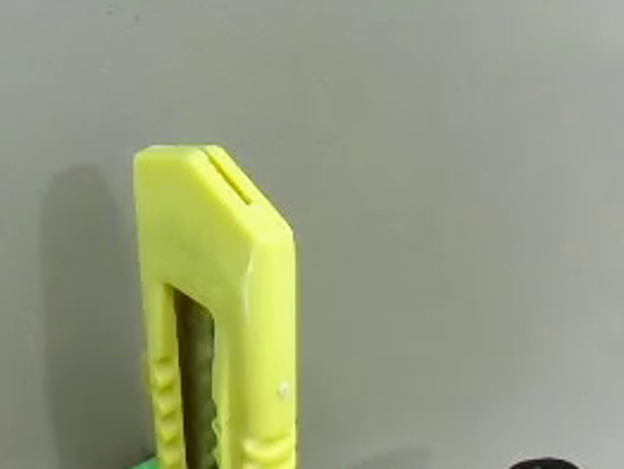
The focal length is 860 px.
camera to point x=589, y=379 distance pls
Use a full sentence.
The distance between the lens and point x=589, y=379 is 15.4cm.
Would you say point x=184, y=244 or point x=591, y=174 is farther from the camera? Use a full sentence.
Between point x=184, y=244 and point x=591, y=174, the one lying at greater depth is point x=591, y=174.
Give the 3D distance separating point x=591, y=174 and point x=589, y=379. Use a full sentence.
A string stretched from point x=591, y=174 to point x=589, y=379 would measure 4.3cm.
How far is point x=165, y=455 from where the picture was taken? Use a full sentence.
Seen from the camera, point x=165, y=455 lies at a depth of 10.8cm.
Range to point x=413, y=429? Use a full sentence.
Judging by eye, point x=413, y=429 is 14.9cm from the camera.
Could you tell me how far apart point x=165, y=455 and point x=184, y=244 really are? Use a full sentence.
Point x=165, y=455 and point x=184, y=244 sit about 3.3cm from each other.
